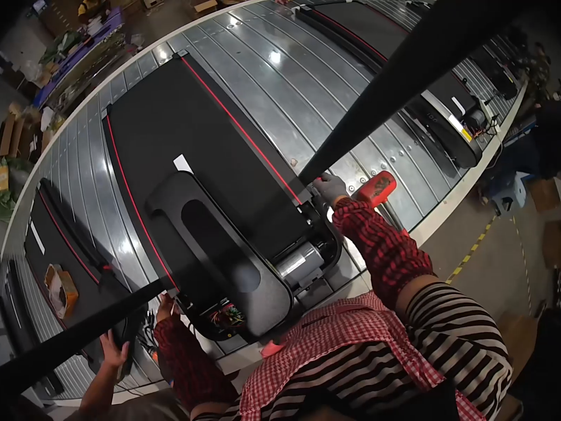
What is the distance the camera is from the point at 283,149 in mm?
669

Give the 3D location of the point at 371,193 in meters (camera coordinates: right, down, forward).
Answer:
(0.257, -0.050, 0.570)

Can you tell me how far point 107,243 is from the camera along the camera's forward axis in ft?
2.057

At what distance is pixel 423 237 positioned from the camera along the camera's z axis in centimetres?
62.0

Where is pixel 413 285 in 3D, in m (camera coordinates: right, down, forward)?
(0.196, 0.110, 0.258)

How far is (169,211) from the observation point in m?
0.517

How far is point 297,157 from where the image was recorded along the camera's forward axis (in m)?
0.664

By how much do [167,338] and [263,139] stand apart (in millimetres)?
590

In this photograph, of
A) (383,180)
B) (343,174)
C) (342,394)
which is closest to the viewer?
(342,394)

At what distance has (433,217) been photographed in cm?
62.2

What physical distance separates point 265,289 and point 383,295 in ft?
0.872

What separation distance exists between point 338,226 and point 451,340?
345mm

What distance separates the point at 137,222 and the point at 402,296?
2.271 feet

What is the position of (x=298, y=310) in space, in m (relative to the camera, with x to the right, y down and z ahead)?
(0.054, 0.292, 0.583)

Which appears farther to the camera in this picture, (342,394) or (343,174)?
(343,174)

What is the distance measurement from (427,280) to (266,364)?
273mm

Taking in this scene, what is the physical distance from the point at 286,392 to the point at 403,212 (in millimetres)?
627

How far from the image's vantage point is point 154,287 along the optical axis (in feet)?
1.662

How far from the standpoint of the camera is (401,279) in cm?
28.6

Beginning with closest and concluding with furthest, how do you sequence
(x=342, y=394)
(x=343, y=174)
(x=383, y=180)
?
1. (x=342, y=394)
2. (x=383, y=180)
3. (x=343, y=174)

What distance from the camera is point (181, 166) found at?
1.894ft

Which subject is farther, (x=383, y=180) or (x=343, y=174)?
(x=343, y=174)
